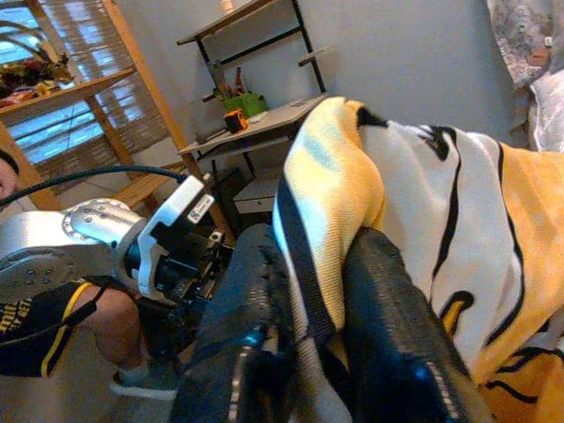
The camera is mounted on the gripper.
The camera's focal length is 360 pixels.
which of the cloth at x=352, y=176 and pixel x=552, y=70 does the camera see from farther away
pixel x=552, y=70
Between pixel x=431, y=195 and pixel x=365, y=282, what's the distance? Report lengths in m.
approx. 0.064 metres
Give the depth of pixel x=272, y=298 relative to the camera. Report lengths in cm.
approx. 6.3 centimetres
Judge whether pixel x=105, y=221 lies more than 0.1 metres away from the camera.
yes
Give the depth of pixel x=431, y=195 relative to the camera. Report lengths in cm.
approx. 11.8 centimetres
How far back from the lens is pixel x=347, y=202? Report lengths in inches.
approx. 3.2 inches
